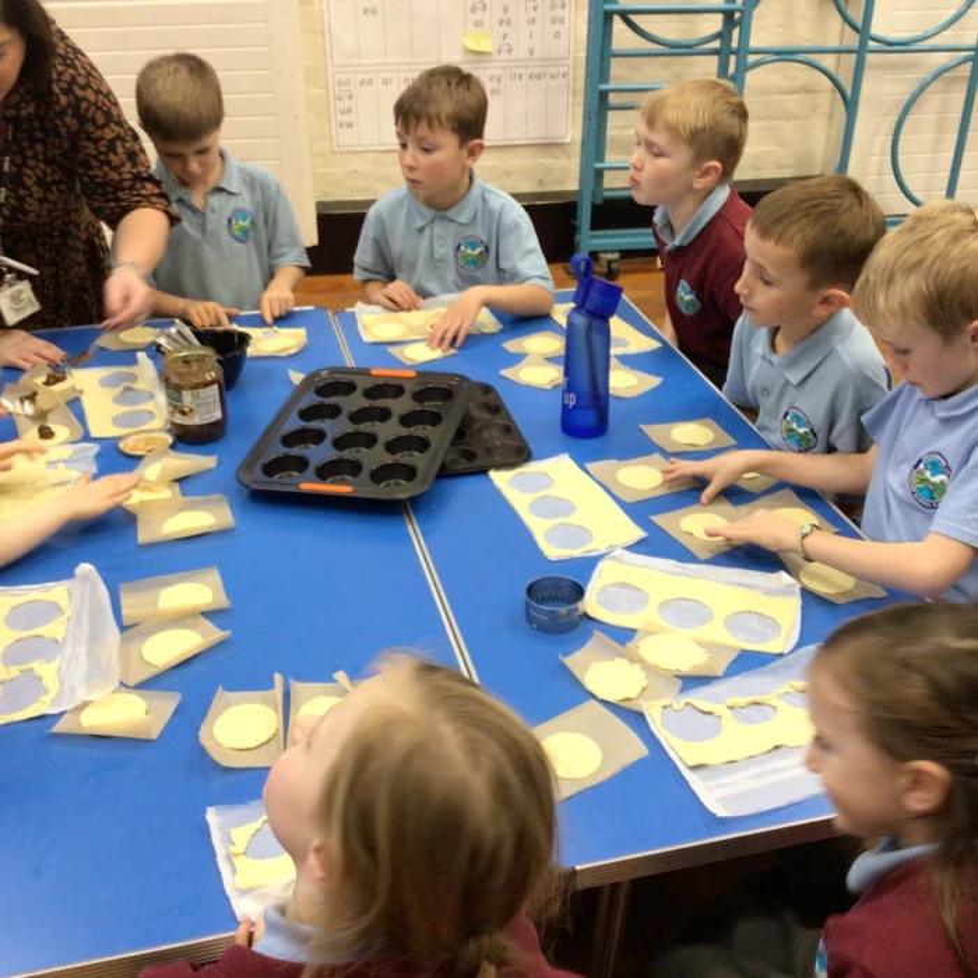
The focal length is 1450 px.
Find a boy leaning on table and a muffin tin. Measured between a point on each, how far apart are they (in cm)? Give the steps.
Boy leaning on table: at (449, 218), depth ≈ 259.9 cm
Muffin tin: at (361, 435), depth ≈ 199.7 cm
Gap in the image plane ≈ 42.3 cm
Depth gap = 259.9 - 199.7 = 60.2 cm
Distance = √(gap in the image plane² + depth gap²) = √(42.3² + 60.2²) = 73.6 cm
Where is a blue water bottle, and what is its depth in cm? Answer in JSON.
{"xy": [587, 352], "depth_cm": 200.5}
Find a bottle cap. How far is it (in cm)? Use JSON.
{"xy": [594, 289], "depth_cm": 196.5}
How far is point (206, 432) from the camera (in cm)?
202.8
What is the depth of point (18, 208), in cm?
231.6
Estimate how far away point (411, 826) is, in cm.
123.8
